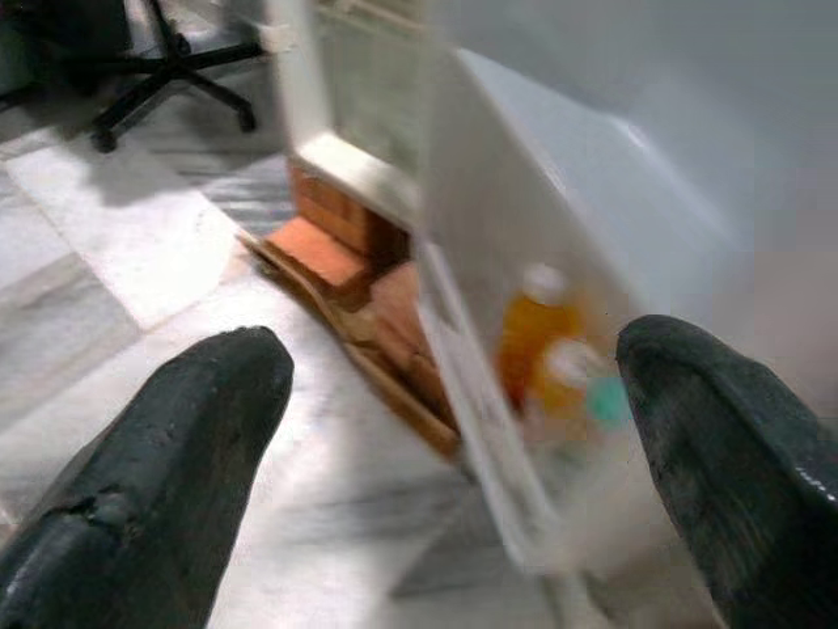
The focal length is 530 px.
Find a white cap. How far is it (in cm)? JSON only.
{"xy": [545, 282], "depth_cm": 43.9}
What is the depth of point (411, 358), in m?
0.869
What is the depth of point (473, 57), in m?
0.414
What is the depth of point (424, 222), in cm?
59.3
